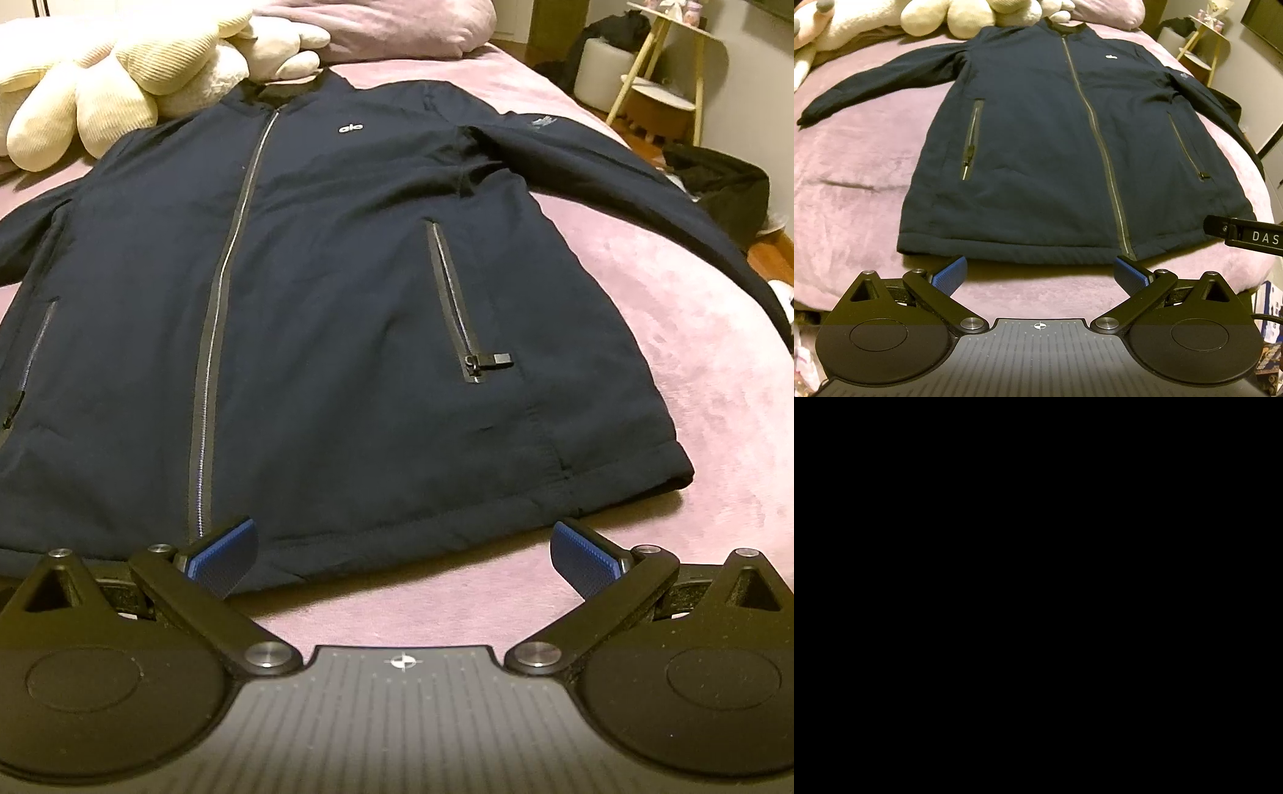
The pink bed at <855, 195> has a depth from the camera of 0.248 m.
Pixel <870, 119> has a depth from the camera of 0.317 m.
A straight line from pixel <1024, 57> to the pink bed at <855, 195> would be 0.422 m long.
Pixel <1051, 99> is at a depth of 0.352 m.
